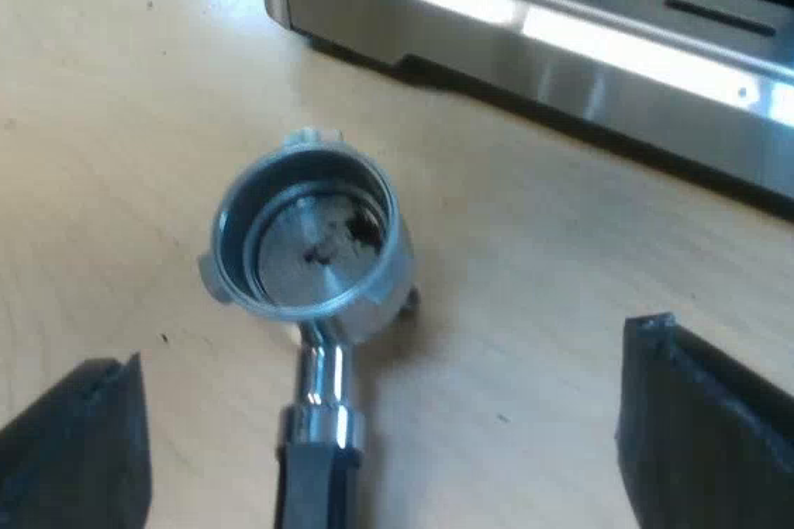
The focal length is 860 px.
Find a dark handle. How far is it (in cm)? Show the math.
Position in the image: (318, 473)
Opposite edges: (279, 485), (355, 488)
Size in pixels = √((355 − 279)² + (488 − 485)²) = 76 px
Actual size ≈ 2.2 cm
Distance from the camera = focal length × actual size ÷ size in pixels = 860 × 2.2 ÷ 76 = 24.9 cm
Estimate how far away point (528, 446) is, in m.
0.272
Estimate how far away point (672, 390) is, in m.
0.096
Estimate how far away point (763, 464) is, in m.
0.079
